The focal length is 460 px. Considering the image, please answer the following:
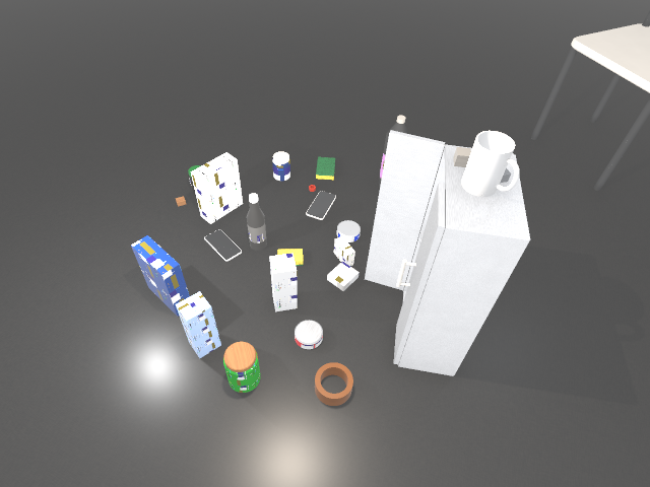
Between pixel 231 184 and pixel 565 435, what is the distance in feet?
4.239

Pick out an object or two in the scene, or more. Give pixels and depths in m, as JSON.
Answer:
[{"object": "box", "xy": [160, 273], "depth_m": 1.262}, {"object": "can", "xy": [348, 230], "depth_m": 1.637}, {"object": "jar", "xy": [242, 366], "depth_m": 1.167}]

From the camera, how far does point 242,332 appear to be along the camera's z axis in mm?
1387

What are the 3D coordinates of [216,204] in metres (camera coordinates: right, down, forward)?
(-0.390, -0.141, 1.645)

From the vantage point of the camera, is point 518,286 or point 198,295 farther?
point 518,286

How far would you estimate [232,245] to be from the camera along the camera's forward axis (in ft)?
5.271

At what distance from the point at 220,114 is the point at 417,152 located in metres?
1.326

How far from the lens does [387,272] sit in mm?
1471

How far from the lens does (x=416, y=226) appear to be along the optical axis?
1287 mm

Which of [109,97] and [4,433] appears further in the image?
[109,97]

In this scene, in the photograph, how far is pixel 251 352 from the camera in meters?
1.194

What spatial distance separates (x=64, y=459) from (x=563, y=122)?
2.393 metres

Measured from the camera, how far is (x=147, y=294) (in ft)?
4.803

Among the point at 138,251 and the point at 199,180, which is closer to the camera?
the point at 138,251

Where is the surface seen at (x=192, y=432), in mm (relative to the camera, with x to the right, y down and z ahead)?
(-344, 492, 1185)

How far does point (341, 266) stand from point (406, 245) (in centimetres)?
27.1

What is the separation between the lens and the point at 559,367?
1.349 meters

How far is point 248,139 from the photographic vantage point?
203.3cm
